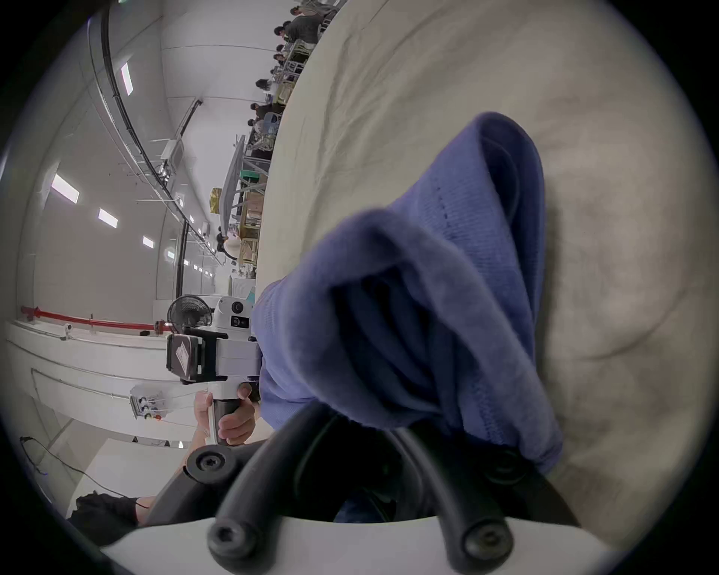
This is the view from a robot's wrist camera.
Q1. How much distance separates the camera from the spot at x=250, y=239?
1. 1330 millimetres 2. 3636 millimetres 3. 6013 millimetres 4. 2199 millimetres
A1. 2. 3636 millimetres

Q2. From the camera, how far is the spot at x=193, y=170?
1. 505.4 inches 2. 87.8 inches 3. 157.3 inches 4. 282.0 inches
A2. 4. 282.0 inches

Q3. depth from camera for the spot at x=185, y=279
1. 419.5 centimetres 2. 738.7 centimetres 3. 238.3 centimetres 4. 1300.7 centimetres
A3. 2. 738.7 centimetres

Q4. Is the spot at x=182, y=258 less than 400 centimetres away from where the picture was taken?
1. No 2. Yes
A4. 1. No

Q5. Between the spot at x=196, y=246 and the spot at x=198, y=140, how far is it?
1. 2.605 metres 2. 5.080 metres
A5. 2. 5.080 metres

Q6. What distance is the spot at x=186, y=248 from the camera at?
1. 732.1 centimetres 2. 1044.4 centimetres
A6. 1. 732.1 centimetres

